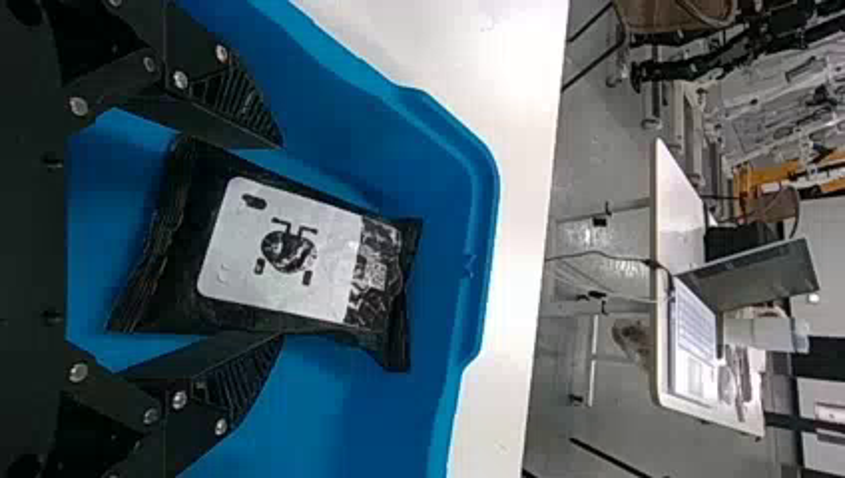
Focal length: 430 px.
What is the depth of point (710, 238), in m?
1.209
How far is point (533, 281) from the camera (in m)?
0.426
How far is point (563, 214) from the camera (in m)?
2.124
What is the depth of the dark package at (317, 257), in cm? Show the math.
Physical span: about 12.7 cm
Edges: (149, 234), (410, 271)
Apparent span = sqrt((410 - 149)^2 + (271 - 234)^2) = 264 px
Distance = focal length * physical span / apparent span = 430 * 12.7 / 264 = 20.7 cm
